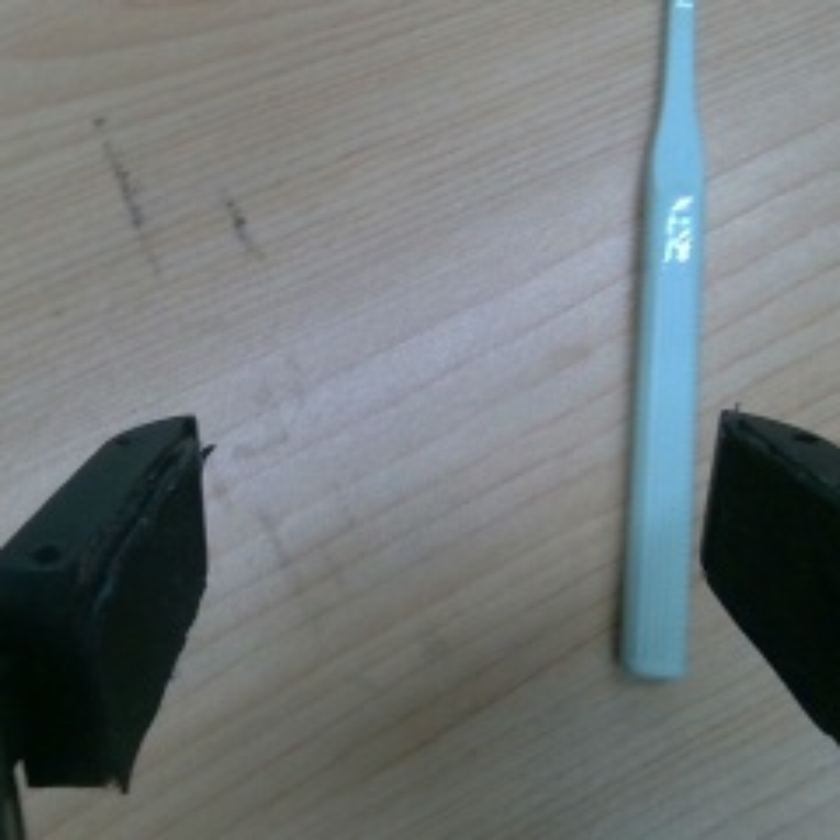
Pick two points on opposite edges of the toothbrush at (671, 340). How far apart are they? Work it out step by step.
Actual span ≈ 1.3 cm
Opposite edges: (634, 339), (697, 342)
Apparent span = √((697 − 634)² + (342 − 339)²) = 63 px
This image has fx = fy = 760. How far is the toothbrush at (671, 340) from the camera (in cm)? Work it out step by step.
Depth = focal length × actual span ÷ apparent span = 760 × 1.3 ÷ 63 = 15.7 cm
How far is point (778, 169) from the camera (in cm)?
17.4
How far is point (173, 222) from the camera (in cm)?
17.3
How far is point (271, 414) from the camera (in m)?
0.166
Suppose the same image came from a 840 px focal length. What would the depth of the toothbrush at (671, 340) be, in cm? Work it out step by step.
Depth = focal length × actual span ÷ apparent span = 840 × 1.3 ÷ 63 = 17.3 cm
